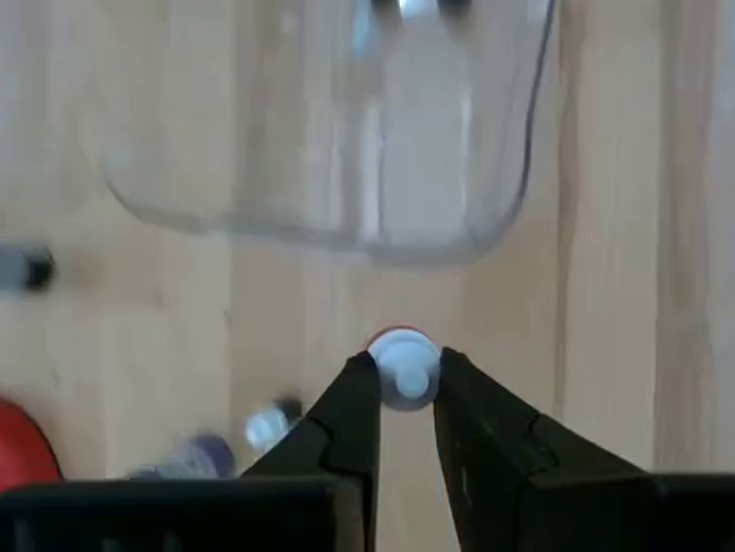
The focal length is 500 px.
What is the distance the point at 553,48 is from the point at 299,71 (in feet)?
0.45

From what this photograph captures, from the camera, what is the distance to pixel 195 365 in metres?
0.30

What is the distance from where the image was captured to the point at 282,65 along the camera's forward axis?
288mm

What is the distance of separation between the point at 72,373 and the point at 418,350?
317mm

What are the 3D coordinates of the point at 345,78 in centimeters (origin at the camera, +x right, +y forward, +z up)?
(-1.3, 27.9, 11.1)

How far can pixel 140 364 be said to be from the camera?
319 mm

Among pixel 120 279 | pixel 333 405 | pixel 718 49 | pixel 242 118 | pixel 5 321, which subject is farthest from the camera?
pixel 5 321

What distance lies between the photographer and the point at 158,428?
315 mm

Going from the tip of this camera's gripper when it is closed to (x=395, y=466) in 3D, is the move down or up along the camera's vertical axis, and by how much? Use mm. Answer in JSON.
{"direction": "down", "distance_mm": 85}

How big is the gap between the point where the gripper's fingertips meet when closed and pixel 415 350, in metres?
0.006

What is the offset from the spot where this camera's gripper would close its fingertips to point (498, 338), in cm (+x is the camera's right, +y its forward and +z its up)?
(6.1, 15.1, -1.2)

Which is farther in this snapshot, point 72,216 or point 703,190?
point 72,216

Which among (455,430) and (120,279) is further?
(120,279)

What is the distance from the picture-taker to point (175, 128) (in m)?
0.31

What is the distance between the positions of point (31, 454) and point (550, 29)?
1.353 feet

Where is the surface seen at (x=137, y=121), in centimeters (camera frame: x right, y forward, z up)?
(-14.8, 31.3, 9.8)

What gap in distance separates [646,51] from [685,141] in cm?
4.8

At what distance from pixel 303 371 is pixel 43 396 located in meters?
0.20

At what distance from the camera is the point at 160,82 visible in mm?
309

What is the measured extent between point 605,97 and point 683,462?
18.2 cm

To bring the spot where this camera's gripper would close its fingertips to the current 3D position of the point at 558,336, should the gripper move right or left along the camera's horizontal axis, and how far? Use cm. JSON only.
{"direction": "right", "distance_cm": 8.9}

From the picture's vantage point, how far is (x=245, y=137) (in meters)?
0.29

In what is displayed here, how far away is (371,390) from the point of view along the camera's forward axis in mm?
85

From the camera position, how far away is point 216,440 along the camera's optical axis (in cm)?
29.8

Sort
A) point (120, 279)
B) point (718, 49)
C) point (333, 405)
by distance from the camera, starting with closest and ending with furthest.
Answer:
point (333, 405), point (718, 49), point (120, 279)

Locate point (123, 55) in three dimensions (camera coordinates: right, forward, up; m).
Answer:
(-0.158, 0.315, 0.142)

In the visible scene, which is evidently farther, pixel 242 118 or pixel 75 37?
pixel 75 37
